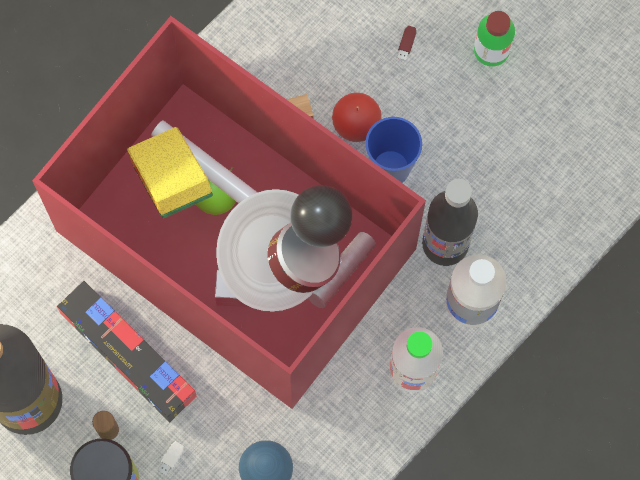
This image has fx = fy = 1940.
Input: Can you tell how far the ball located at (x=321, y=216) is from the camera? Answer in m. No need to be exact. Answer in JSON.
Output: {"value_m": 2.3}
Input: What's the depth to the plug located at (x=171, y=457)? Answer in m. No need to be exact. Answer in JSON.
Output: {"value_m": 2.4}
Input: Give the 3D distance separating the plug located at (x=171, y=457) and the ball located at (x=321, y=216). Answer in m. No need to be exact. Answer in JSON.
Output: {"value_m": 0.4}
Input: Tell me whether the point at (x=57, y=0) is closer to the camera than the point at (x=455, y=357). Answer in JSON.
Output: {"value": false}
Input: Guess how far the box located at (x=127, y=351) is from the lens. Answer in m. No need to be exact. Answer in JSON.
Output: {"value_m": 2.4}
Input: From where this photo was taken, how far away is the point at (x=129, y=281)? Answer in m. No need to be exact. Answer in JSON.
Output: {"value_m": 2.4}
